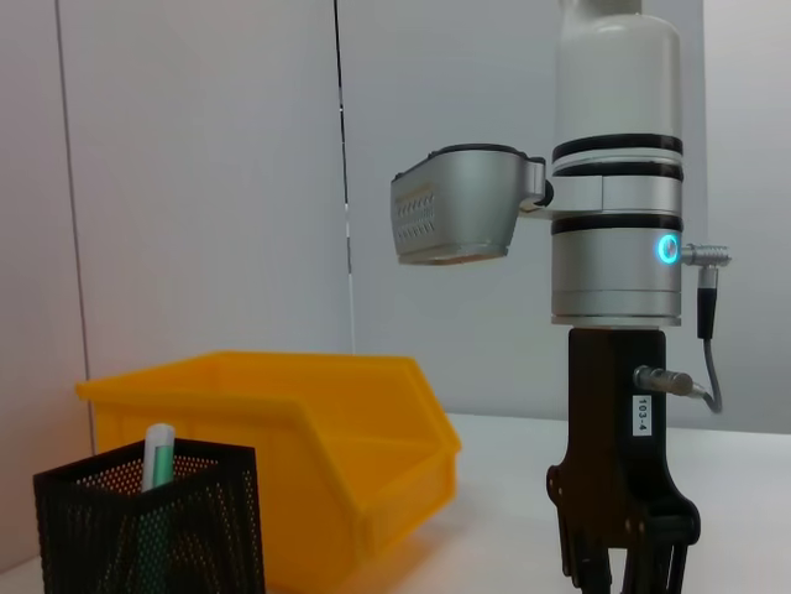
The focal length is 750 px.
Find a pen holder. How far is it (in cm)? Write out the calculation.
Position in the image: (150, 526)
Opposite edges: (36, 509), (258, 509)
Apparent size = 258 - 36 = 222 px
Physical size: about 9.6 cm
Depth = focal length * physical size / apparent size = 750 * 9.6 / 222 = 32.4 cm
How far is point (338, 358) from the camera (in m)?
0.551
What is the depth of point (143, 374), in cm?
53.7
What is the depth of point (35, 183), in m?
0.521
